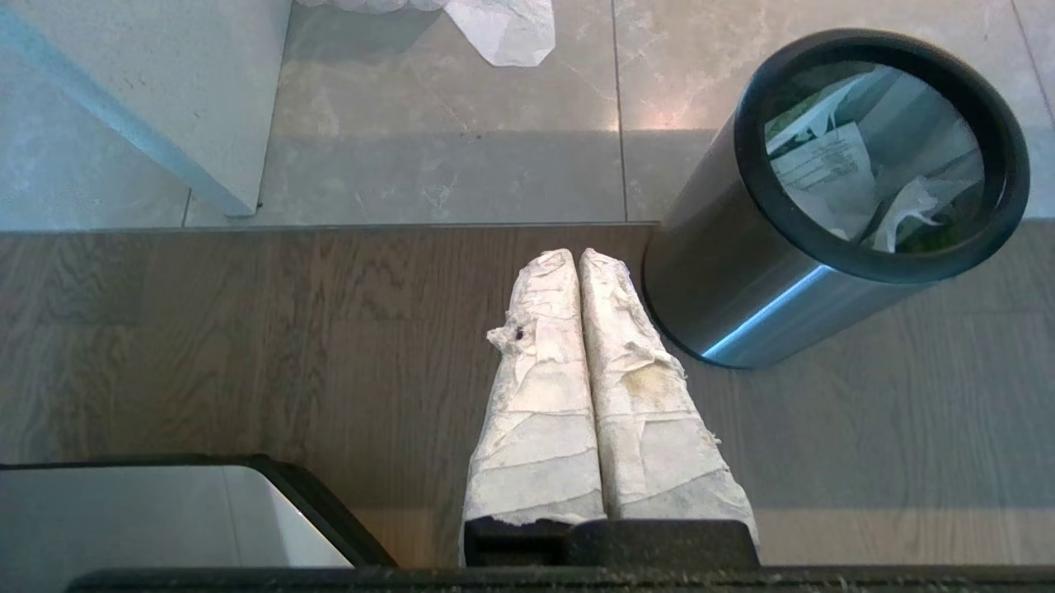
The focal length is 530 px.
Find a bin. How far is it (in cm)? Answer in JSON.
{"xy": [855, 192], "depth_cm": 53.0}
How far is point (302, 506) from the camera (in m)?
0.41
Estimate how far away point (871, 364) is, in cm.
68.8
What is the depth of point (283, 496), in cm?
40.6
